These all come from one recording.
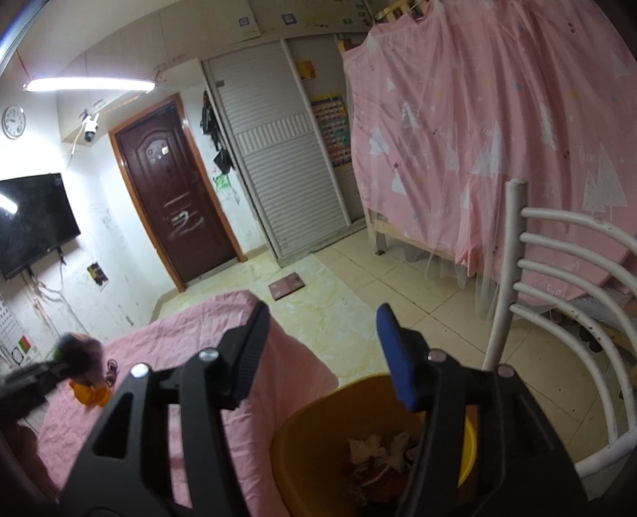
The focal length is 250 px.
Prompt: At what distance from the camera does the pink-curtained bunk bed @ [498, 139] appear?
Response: 0.68 m

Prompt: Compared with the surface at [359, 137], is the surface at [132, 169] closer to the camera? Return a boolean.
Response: false

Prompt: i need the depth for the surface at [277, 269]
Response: 2.25 m

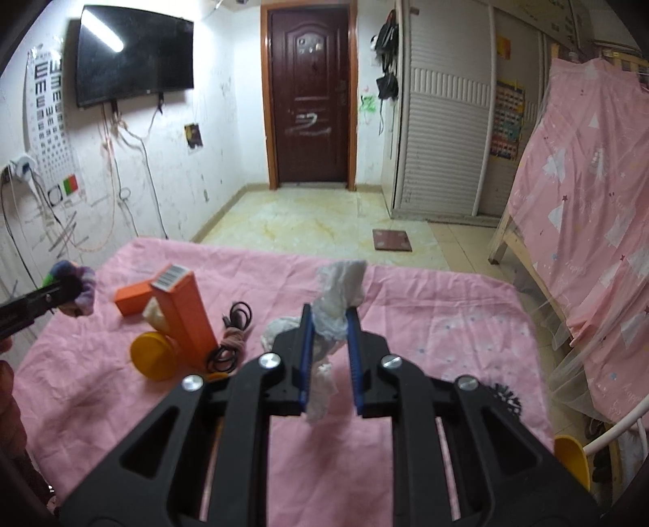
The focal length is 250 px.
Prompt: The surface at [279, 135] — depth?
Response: 2.32 m

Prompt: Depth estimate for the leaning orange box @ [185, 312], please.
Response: 0.14 m

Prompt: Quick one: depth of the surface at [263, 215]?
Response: 2.11 m

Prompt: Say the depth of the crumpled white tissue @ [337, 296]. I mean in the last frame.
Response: 0.12 m

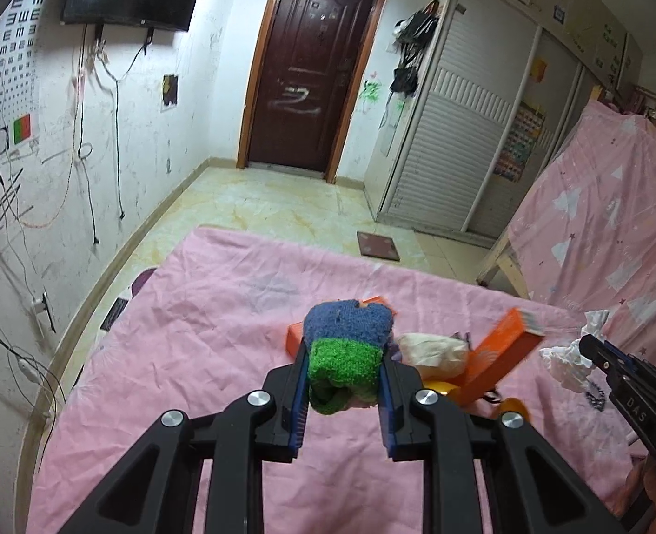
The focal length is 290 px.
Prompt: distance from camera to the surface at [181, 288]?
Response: 0.23 m

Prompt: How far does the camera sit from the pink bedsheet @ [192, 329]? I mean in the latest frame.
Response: 0.20 m

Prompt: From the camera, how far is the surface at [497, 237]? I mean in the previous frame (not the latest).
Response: 1.43 m

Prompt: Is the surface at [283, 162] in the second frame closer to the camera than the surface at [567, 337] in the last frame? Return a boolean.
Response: false

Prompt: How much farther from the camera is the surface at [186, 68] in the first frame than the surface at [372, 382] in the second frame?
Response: 1.37 m

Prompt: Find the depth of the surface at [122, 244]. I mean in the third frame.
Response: 1.19 m

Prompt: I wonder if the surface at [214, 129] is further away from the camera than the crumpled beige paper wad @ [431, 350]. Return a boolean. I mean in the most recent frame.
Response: true

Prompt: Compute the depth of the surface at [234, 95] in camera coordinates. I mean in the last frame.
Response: 2.02 m

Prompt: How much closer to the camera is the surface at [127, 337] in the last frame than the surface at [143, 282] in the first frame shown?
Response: 2.00 m

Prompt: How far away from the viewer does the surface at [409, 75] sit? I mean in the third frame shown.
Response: 1.49 m

